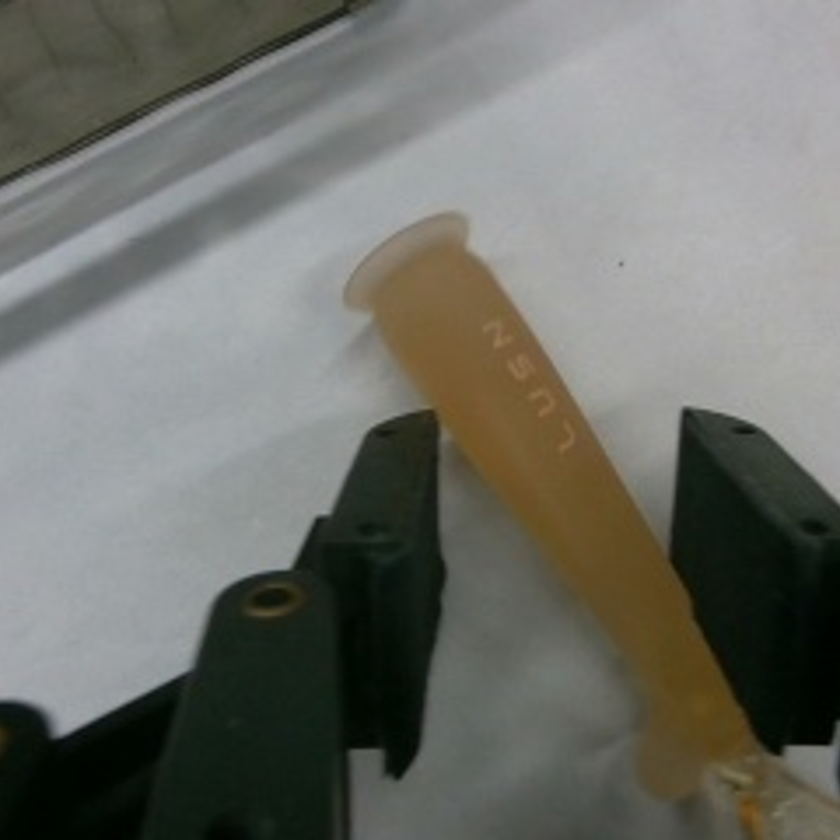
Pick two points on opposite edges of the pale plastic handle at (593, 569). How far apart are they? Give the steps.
Actual size ≈ 8.5 cm
Endpoints: (393, 240), (710, 761)
Size in the image = √((710 - 393)² + (761 - 240)²) = 610 px
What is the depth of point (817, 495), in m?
0.08
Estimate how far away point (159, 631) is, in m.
0.11
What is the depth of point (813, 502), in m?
0.07
